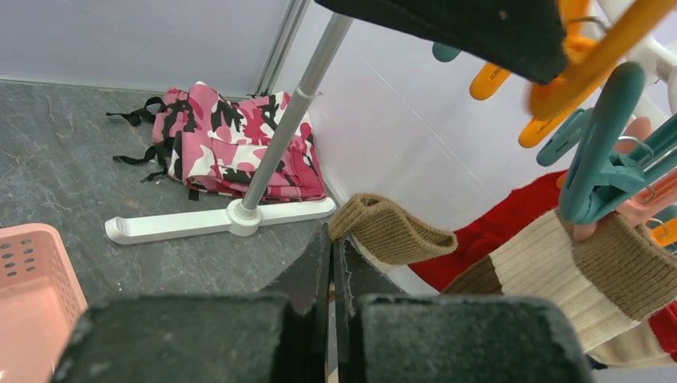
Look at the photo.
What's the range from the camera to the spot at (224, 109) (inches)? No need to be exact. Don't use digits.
twenty-seven inches
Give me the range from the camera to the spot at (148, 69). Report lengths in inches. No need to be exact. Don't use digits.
twenty-eight inches
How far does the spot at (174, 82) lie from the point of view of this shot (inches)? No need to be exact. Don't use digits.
thirty inches
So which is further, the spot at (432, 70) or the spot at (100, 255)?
the spot at (432, 70)
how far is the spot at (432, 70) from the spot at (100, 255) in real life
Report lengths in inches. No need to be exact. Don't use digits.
twenty-two inches
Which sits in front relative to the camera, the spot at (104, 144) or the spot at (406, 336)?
the spot at (406, 336)
